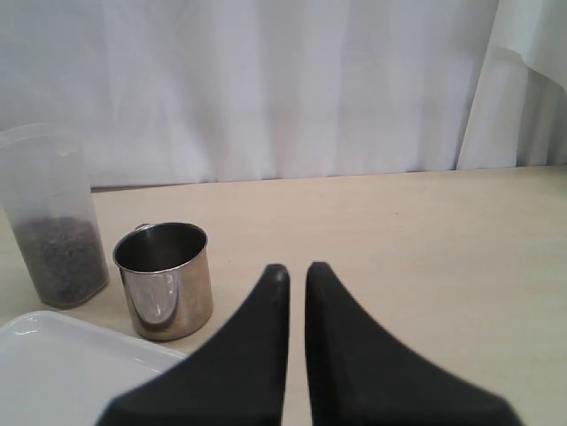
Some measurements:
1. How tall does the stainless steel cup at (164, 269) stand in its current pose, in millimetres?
80 mm
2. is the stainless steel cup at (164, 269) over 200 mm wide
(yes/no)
no
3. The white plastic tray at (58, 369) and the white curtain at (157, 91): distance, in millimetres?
411 mm
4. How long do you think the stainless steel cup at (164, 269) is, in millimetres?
110 mm
